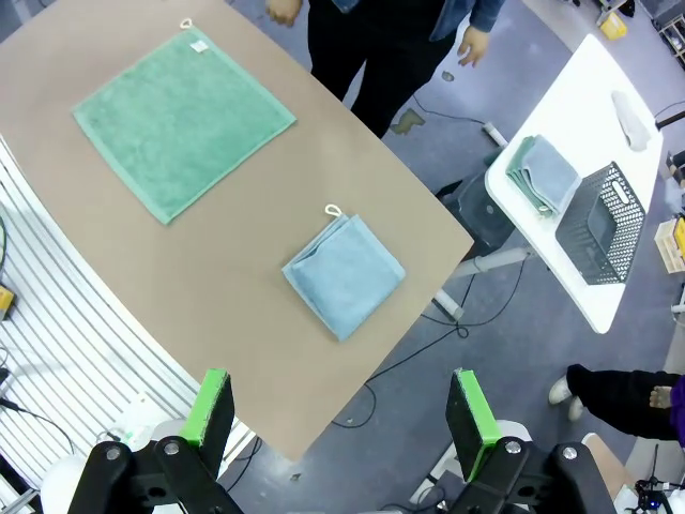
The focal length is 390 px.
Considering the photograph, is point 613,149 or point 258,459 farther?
point 258,459

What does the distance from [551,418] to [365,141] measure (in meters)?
1.942

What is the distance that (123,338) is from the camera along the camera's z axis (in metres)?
0.712

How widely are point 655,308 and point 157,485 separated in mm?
3414

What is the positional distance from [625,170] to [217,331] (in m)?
1.404

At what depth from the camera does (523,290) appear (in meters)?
1.931

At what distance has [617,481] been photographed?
1011mm

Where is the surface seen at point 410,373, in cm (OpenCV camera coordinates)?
(29.7, 48.8, 167.4)

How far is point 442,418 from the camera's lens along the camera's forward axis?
1.685 meters

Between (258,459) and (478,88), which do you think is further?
(478,88)

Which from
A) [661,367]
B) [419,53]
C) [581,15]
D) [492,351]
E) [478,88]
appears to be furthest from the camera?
[581,15]

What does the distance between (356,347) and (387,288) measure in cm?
12.5

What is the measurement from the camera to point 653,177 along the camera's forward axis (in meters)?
1.191

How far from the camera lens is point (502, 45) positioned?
90.53 inches

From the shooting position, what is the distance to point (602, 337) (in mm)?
2091

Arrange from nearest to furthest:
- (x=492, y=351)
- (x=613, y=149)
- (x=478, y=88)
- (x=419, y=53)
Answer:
(x=419, y=53) → (x=613, y=149) → (x=492, y=351) → (x=478, y=88)

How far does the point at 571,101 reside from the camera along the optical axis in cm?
106.9

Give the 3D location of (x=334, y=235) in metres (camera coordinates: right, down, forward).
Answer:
(-0.018, -0.054, 0.720)

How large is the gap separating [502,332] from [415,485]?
0.873 metres

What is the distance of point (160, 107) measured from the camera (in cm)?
67.6

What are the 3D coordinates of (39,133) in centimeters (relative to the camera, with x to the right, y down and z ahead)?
(-62.9, -27.0, 58.8)

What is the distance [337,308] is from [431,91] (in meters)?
1.759

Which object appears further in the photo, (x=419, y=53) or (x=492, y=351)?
(x=492, y=351)
